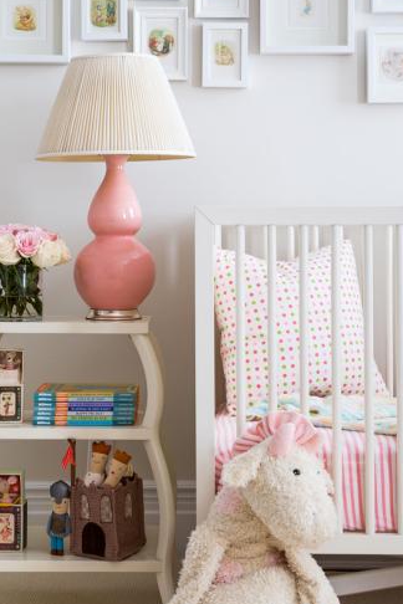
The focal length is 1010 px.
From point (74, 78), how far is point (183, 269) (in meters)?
0.60

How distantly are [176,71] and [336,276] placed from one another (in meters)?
0.84

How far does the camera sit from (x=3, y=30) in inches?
97.0

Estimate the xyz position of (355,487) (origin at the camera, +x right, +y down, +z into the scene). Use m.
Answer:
(0.29, 0.34, 1.91)

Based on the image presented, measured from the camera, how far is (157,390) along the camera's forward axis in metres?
2.12

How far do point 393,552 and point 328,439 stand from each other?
0.23m

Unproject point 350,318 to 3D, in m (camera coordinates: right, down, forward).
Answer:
(0.34, 0.04, 2.32)

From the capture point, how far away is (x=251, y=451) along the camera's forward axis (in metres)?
1.77

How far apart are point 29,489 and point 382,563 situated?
888 mm

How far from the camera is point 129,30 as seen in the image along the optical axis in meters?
2.46

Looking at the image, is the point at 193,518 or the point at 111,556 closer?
the point at 111,556

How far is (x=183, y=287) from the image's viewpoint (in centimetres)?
252

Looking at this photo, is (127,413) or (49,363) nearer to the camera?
(127,413)

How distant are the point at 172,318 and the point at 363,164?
614 millimetres

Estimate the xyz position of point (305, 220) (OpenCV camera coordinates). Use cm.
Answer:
(20, -15, 189)

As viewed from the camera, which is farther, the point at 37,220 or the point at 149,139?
the point at 37,220

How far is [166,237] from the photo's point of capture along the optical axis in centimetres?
251

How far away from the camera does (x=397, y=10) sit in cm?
244

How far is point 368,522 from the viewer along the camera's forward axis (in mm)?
1894

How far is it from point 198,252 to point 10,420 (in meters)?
0.57

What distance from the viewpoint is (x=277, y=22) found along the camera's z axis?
8.05 ft
